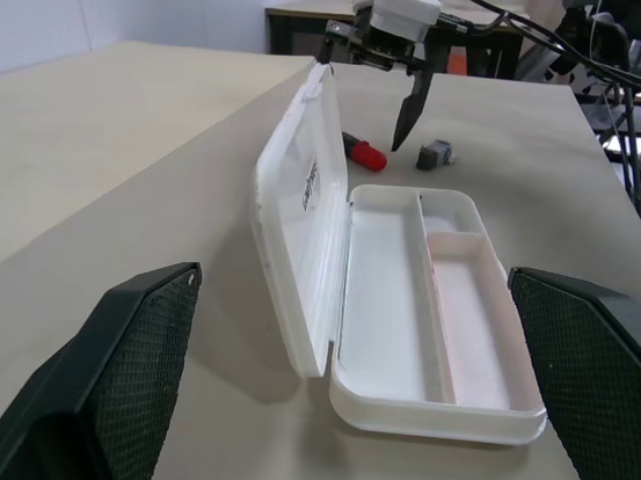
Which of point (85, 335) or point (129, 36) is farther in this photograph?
point (129, 36)

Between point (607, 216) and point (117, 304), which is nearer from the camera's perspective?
point (117, 304)

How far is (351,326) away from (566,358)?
0.159 m

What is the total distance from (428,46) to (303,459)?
0.319 m

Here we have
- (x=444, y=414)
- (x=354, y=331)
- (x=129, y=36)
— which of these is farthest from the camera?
(x=129, y=36)

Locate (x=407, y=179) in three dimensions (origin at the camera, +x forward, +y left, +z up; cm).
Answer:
(39.8, -7.5, 5.3)

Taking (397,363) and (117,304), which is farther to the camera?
(397,363)

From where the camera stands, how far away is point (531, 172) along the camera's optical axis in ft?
1.394

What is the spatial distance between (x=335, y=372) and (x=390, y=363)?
0.122 feet

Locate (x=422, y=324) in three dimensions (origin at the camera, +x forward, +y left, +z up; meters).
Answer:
(0.235, -0.052, -0.043)

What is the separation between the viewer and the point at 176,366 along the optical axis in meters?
0.086

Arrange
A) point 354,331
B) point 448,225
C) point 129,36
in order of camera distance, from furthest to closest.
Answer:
1. point 129,36
2. point 448,225
3. point 354,331

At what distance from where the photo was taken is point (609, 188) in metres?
0.402

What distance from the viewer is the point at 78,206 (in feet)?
1.137

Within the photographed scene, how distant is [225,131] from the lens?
1.599 ft

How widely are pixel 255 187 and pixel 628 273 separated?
0.270 meters

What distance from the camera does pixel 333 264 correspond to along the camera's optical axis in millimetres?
229

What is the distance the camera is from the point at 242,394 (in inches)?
7.88

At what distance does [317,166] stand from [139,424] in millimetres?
166

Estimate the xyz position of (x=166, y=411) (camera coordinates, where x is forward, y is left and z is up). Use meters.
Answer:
(0.080, 0.027, -0.030)

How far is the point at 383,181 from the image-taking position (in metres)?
0.392

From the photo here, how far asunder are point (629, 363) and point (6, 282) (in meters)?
0.306

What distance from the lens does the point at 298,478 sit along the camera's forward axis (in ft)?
0.553
